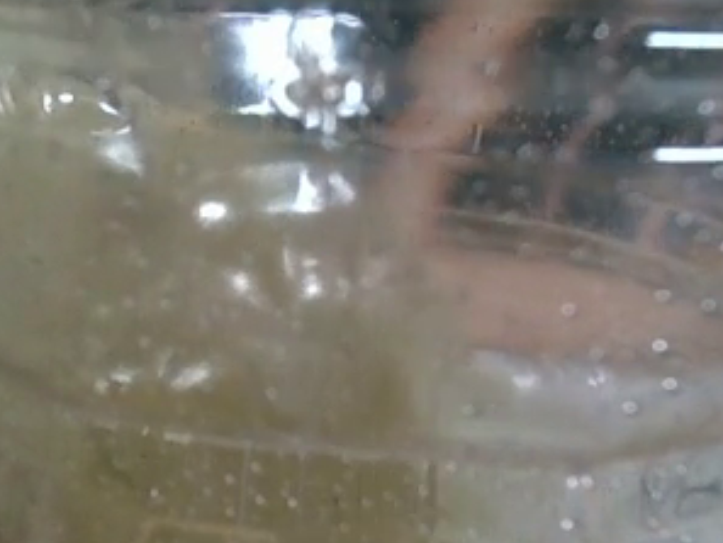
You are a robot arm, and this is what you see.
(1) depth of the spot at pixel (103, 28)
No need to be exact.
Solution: approx. 15 centimeters
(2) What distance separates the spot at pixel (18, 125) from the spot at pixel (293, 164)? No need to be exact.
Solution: approx. 5 centimeters
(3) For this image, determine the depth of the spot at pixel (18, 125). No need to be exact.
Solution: approx. 16 centimeters
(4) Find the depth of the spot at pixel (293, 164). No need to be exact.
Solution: approx. 15 centimeters
